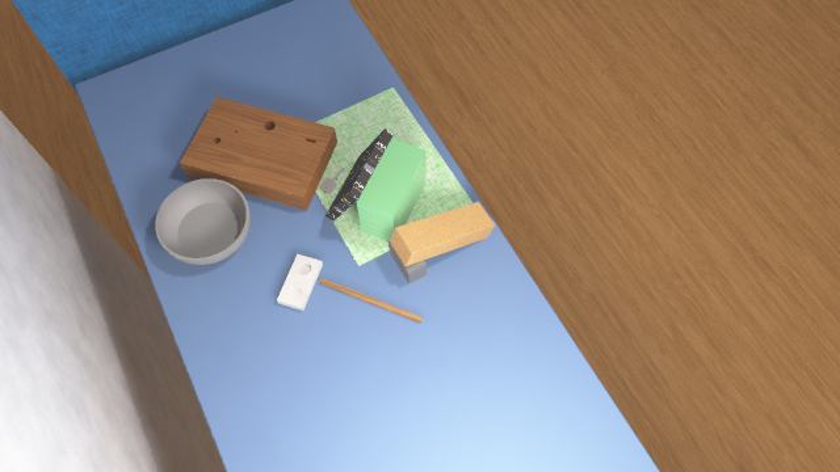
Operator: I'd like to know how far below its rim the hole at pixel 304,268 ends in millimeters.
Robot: 6
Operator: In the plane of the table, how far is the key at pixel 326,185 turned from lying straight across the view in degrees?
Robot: 53
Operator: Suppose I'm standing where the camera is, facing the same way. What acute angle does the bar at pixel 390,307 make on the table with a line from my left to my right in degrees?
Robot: 23
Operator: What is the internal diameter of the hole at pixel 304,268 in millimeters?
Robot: 21
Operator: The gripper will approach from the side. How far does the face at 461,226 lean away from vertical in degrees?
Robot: 70
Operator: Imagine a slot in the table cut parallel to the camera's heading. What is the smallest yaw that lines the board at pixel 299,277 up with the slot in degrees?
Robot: 18
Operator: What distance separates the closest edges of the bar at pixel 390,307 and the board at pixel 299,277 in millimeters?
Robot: 8
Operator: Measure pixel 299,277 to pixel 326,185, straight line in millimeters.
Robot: 173
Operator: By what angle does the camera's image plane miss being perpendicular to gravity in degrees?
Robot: 27
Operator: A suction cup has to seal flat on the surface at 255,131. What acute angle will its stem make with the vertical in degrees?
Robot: 0
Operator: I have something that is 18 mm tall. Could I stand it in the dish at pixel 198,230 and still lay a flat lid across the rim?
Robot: Yes
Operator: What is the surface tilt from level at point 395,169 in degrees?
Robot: 0
